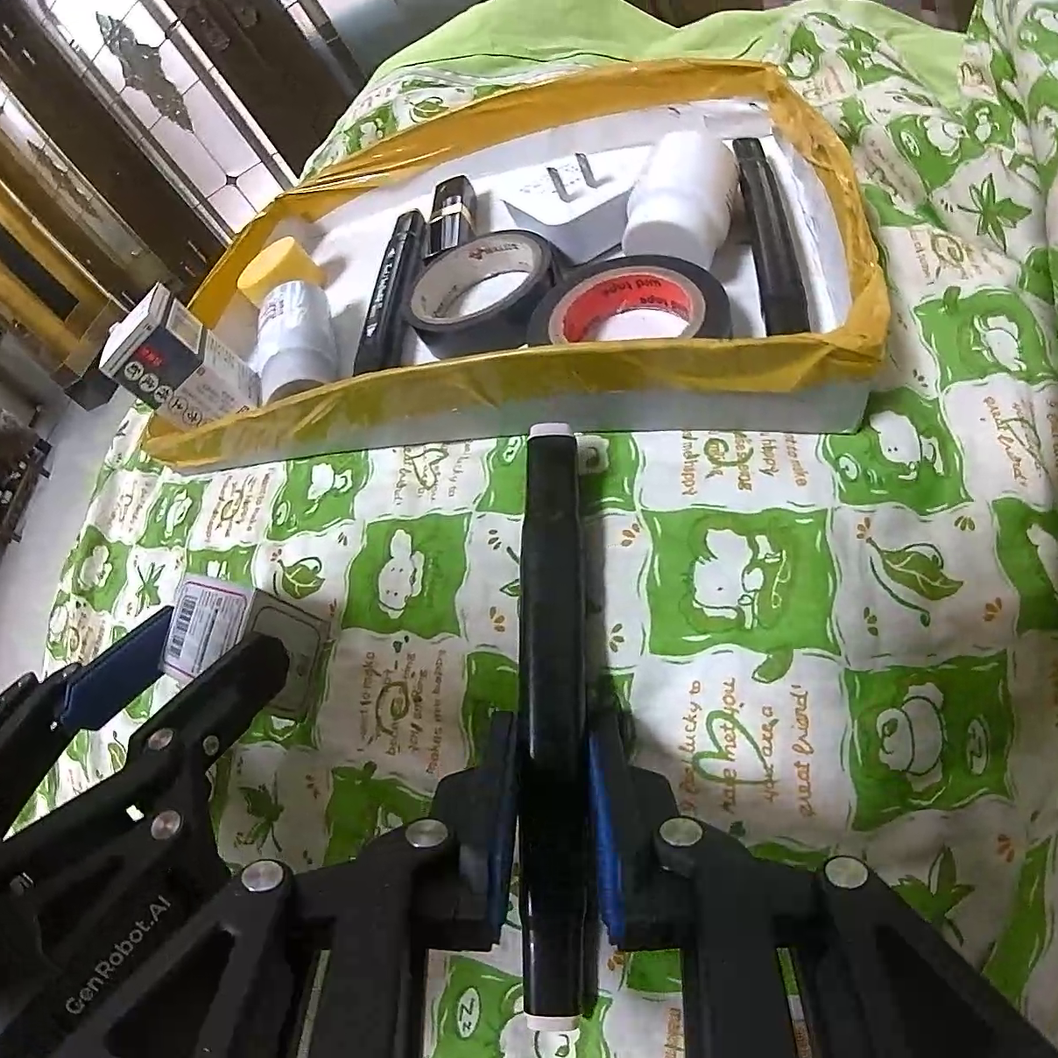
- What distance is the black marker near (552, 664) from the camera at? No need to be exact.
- 11 cm
